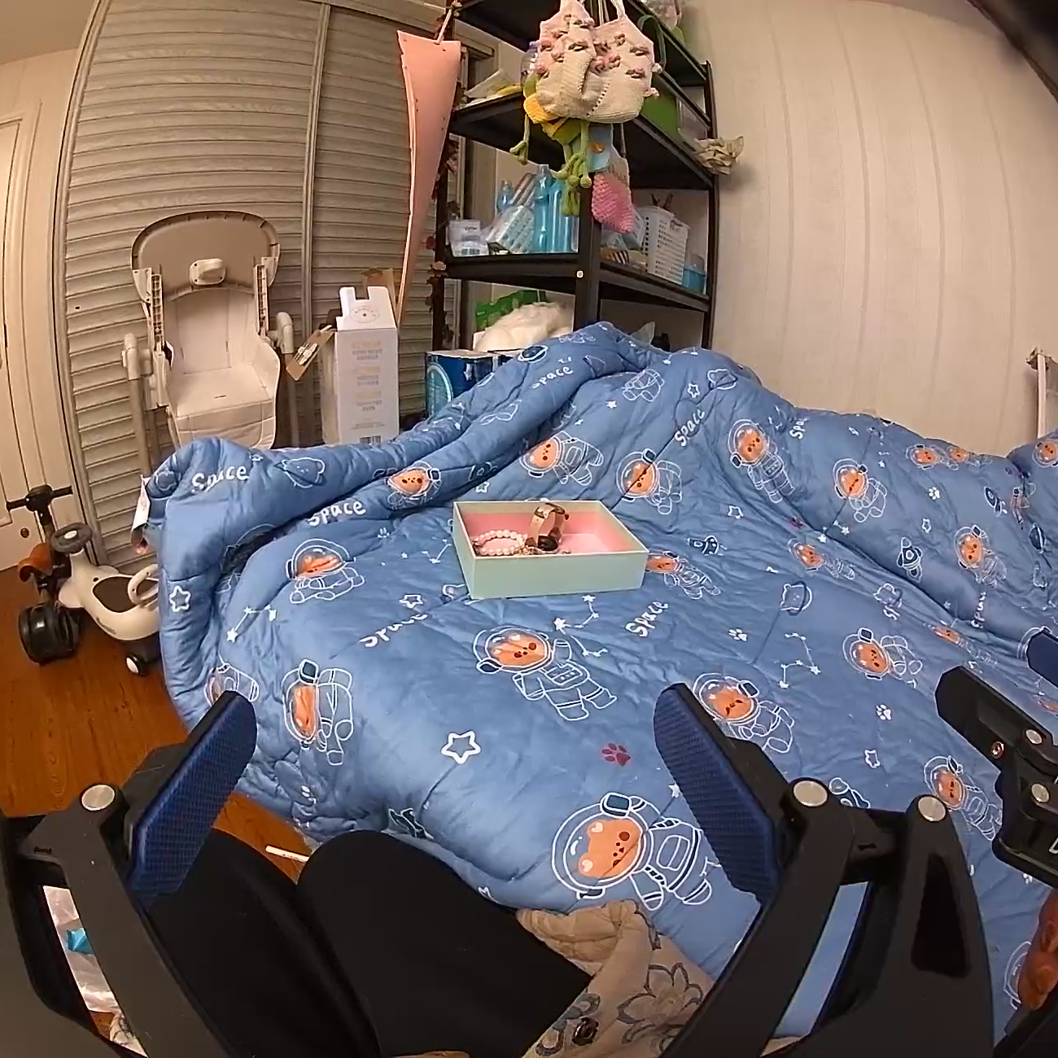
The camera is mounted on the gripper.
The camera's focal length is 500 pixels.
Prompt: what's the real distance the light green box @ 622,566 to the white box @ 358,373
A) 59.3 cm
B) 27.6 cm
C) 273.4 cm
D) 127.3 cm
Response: A

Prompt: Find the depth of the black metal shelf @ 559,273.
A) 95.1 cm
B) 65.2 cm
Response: A

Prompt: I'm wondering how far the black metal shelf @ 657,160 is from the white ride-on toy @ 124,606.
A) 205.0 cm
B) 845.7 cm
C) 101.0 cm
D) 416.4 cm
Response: A

